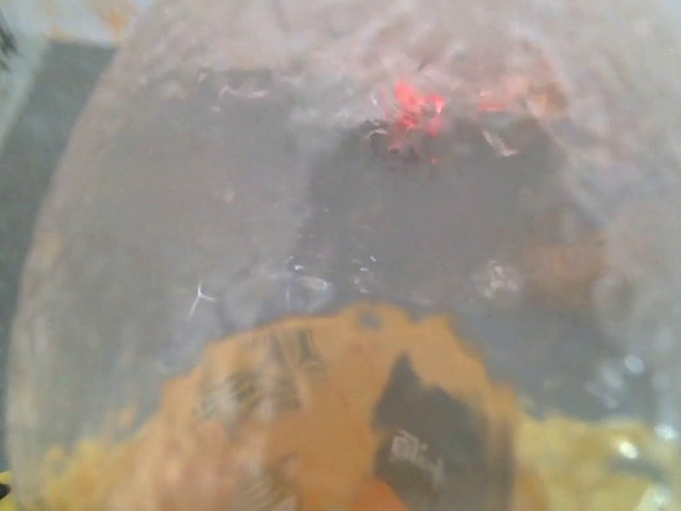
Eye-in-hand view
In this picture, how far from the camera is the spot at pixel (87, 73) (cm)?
55.8
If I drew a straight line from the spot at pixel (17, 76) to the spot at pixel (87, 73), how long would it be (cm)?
7.5
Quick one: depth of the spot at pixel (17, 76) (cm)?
54.9
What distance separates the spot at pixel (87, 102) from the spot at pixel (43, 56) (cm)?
9.4
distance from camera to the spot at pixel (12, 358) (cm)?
40.3
